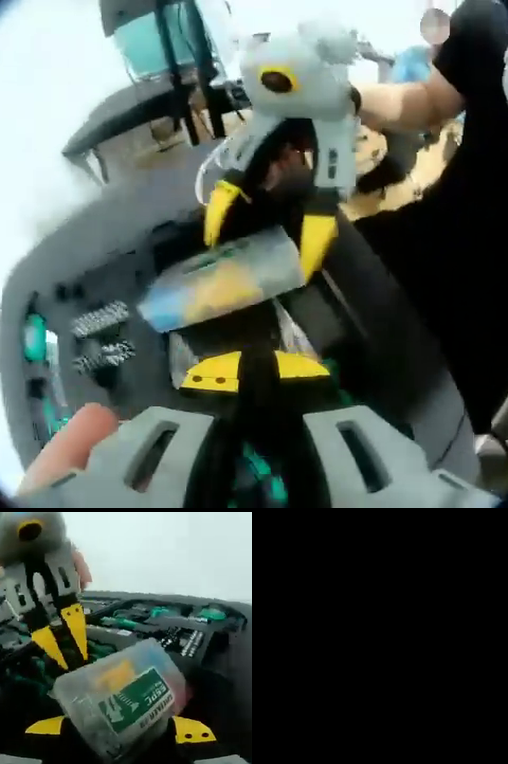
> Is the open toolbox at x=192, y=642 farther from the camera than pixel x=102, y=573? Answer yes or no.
No
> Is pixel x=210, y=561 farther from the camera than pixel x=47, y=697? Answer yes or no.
Yes
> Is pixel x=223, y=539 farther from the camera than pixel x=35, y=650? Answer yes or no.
Yes
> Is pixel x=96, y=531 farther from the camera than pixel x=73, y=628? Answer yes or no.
Yes
